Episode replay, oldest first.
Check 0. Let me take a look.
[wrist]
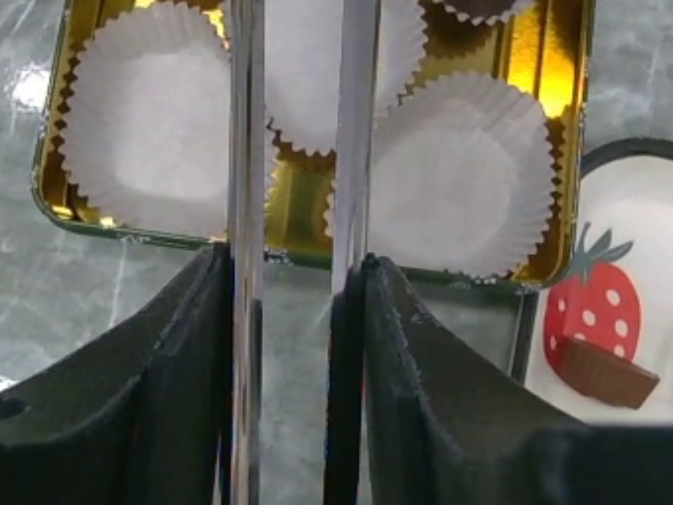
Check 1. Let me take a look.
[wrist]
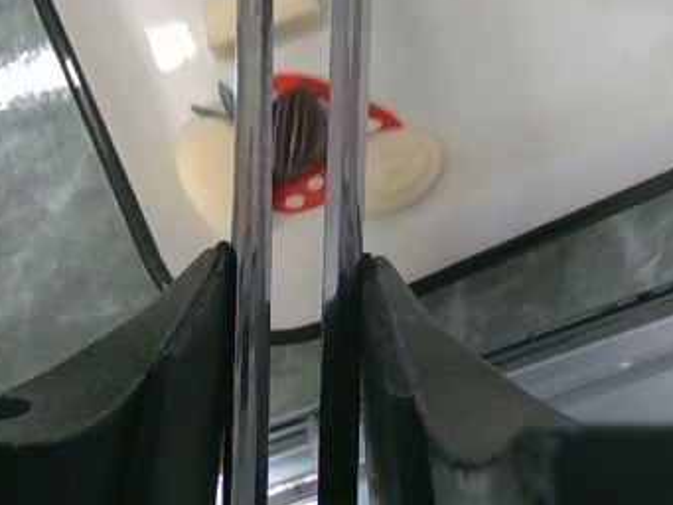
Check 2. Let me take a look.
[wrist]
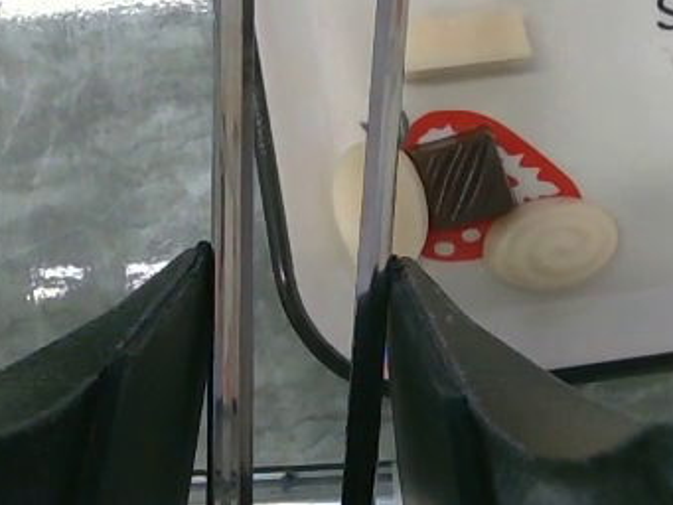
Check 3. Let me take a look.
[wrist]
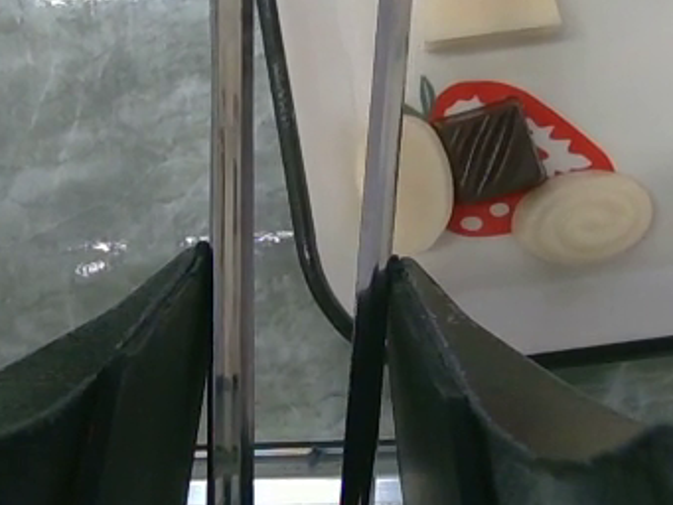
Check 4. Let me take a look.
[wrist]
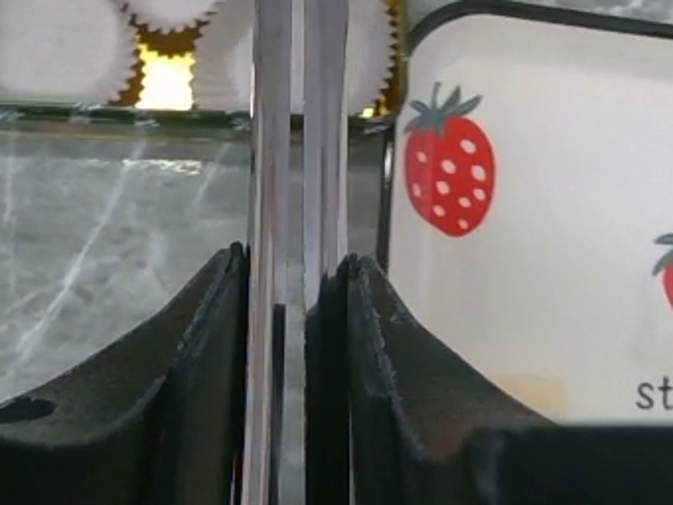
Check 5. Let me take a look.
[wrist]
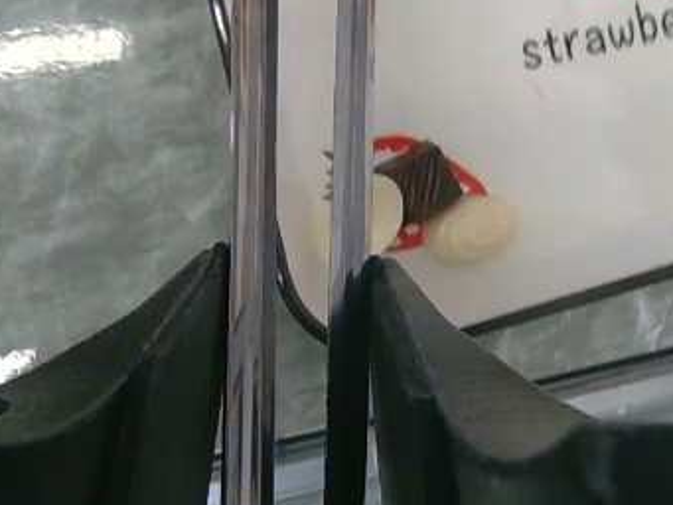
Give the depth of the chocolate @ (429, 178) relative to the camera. 0.296 m or so.
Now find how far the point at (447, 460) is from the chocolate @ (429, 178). roughly 0.239 m
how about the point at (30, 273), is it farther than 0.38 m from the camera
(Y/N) N
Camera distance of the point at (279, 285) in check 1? Roughly 0.257 m.
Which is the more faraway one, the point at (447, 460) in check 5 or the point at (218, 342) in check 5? The point at (218, 342) in check 5 is the more distant one.
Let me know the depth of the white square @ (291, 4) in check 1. I'd say 0.233 m.
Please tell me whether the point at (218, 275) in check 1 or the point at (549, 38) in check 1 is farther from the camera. The point at (549, 38) in check 1 is further.
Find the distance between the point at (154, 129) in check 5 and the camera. Close to 0.291 m.
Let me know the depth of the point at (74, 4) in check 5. The camera is 0.280 m from the point at (74, 4) in check 5.
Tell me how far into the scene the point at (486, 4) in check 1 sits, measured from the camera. Looks like 0.254 m.
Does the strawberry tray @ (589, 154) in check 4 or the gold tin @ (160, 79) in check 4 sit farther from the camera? Farther: the strawberry tray
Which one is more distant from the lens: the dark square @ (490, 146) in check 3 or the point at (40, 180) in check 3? The point at (40, 180) in check 3 is more distant.
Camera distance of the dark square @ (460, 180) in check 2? Approximately 0.222 m.
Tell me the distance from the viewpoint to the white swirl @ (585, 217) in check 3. Looks like 0.221 m.
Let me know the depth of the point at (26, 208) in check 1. Maybe 0.254 m.
